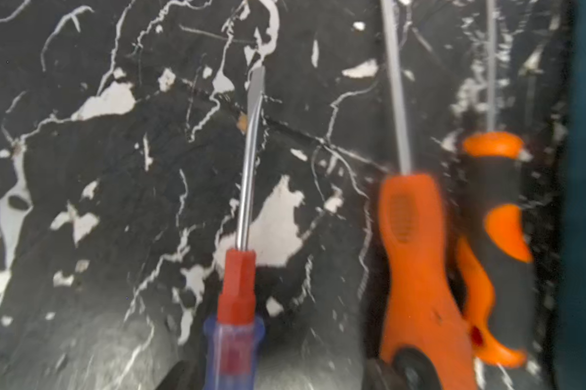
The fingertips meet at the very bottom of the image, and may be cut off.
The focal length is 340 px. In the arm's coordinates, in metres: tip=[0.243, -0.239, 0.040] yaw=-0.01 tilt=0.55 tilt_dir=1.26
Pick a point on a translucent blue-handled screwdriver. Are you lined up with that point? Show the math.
Translucent blue-handled screwdriver: pixel (236, 290)
Where the gripper would land: (270, 337)
Error right in the image ≈ -0.012 m
Error up in the image ≈ 0.019 m
Image right, in the arm's axes = (cos(yaw), sin(yaw)) = (cos(-0.01), sin(-0.01)) = (1.000, -0.010)
Image up, in the arm's axes = (-sin(yaw), cos(yaw)) = (0.010, 1.000)
Move = error right × image right + error up × image up = -0.012 × (1.000, -0.010) + 0.019 × (0.010, 1.000) = (-0.012, 0.019) m
New position = tip + move = (0.243, -0.239) + (-0.012, 0.019) = (0.231, -0.220) m
Distance to move = √((-0.012)² + 0.019²) = 0.022 m
Lined up (within 0.02 m)? 0.022 ≥ 0.02, so no
